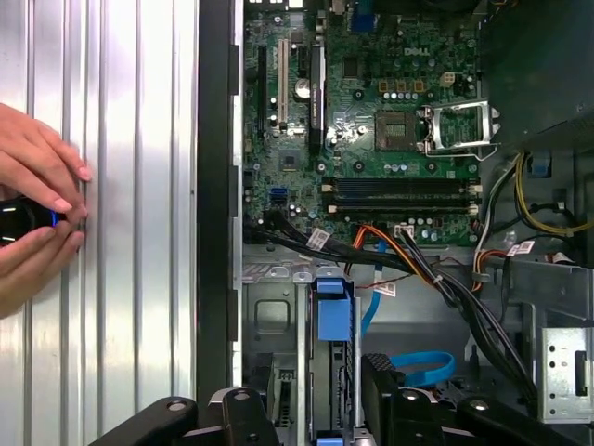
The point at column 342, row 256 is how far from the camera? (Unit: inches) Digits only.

12.5

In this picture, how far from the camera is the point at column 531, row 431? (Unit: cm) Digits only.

9.6

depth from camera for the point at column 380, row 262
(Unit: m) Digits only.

0.323

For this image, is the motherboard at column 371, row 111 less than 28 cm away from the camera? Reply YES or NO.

NO

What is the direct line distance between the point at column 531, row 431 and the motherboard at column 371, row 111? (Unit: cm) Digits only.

33.5

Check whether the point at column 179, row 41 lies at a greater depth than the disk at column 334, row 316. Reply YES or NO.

YES

